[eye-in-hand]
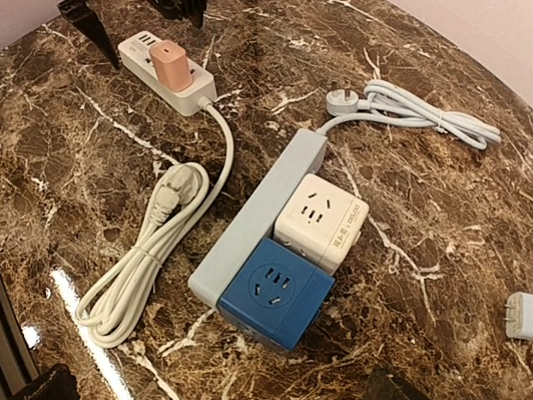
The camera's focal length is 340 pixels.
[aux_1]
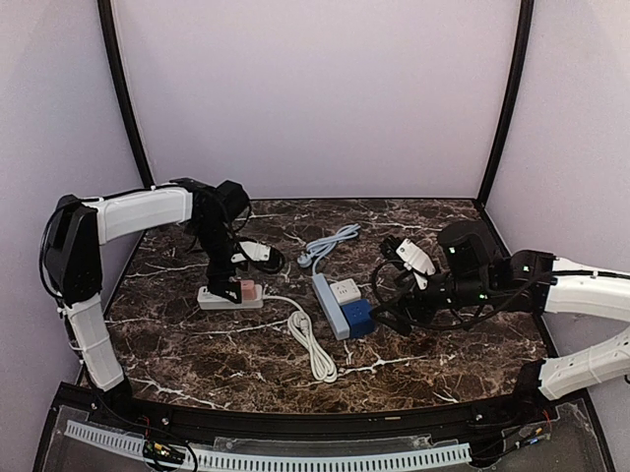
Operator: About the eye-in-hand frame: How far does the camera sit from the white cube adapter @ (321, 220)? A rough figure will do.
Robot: 10 inches.
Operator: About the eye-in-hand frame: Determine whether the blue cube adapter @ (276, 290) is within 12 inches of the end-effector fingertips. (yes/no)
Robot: Yes.
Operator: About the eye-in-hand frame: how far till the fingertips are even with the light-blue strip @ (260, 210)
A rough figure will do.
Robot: 7 inches.
